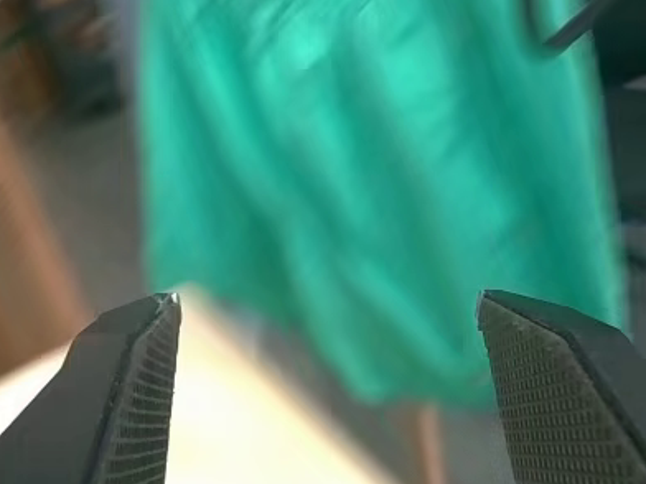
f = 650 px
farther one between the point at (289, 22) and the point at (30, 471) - the point at (289, 22)
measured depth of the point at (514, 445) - 94 mm
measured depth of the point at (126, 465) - 69 mm
